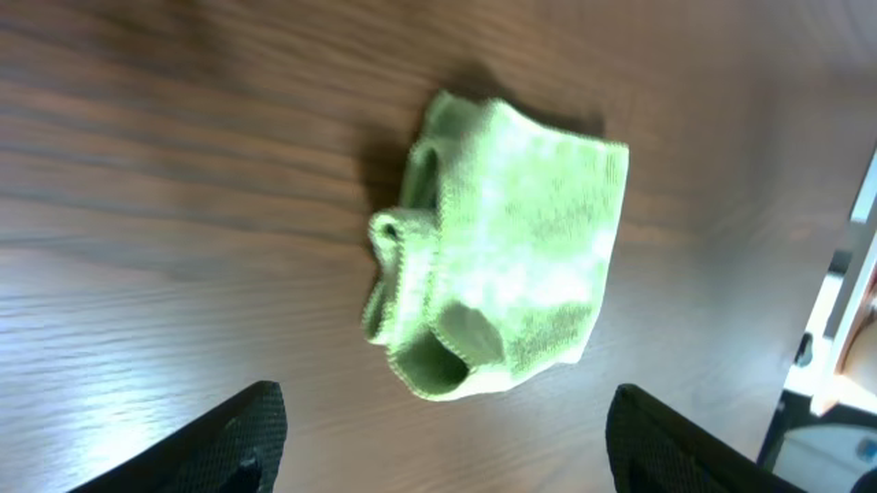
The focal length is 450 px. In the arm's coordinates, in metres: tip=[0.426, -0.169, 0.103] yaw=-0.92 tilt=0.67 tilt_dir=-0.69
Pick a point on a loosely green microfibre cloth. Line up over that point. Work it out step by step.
Loosely green microfibre cloth: at (495, 238)
Going straight down, the gripper lands at: (268, 258)
Error right in the image: about 0.090 m
Error up in the image: about 0.002 m
Image right, in the arm's axes = (cos(yaw), sin(yaw)) = (cos(-0.92), sin(-0.92)) = (0.606, -0.796)
Image up, in the arm's axes = (-sin(yaw), cos(yaw)) = (0.796, 0.606)
Move = error right * image right + error up * image up = 0.090 * (0.606, -0.796) + 0.002 * (0.796, 0.606) = (0.056, -0.070) m
Goal = tip + move = (0.426, -0.169) + (0.056, -0.070) = (0.482, -0.239) m
Distance to move = sqrt(0.056^2 + (-0.070)^2) = 0.090 m
Lined up before the move (within 0.02 m)? 0.090 >= 0.02, so no
